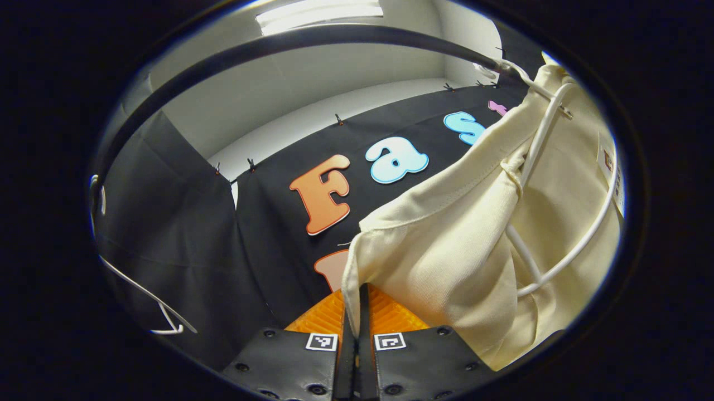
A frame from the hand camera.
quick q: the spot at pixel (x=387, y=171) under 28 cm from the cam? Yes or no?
no
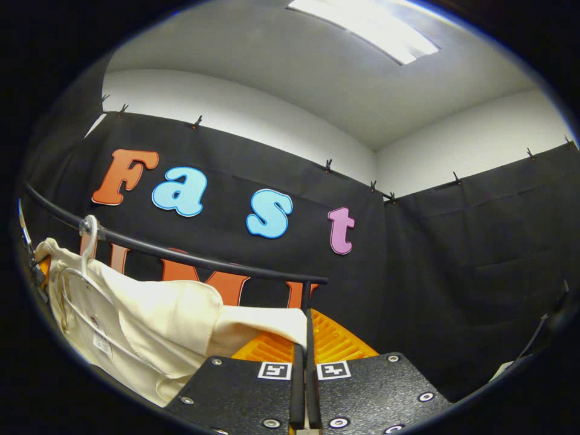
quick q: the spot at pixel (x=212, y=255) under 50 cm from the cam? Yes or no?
no
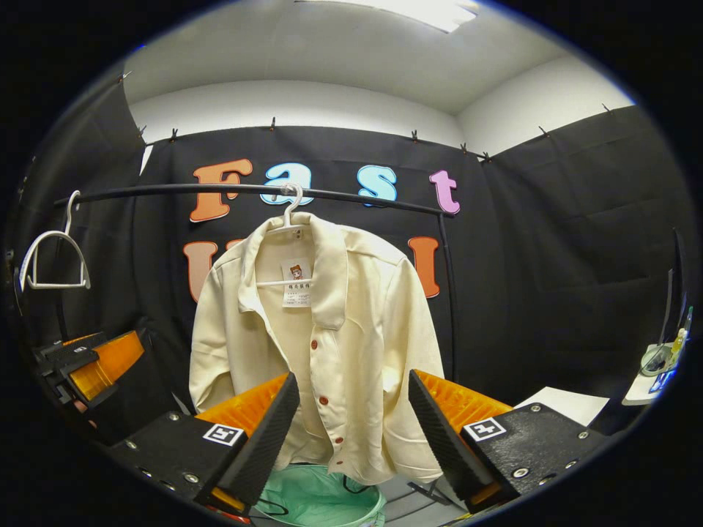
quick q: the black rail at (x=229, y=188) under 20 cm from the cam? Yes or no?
no
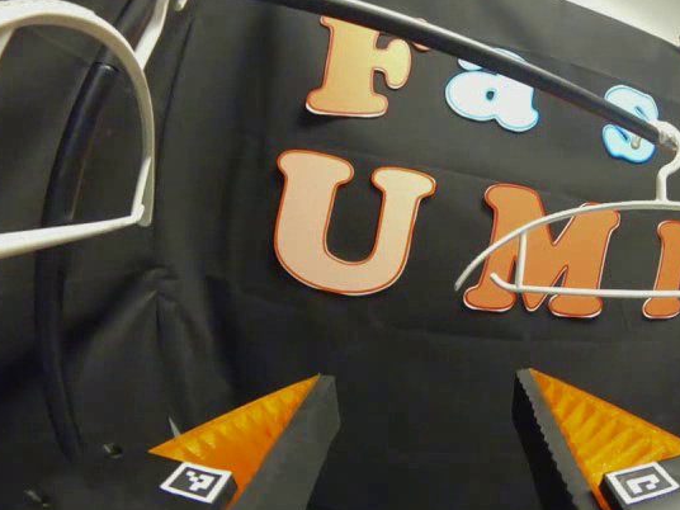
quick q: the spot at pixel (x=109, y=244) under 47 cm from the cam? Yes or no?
no
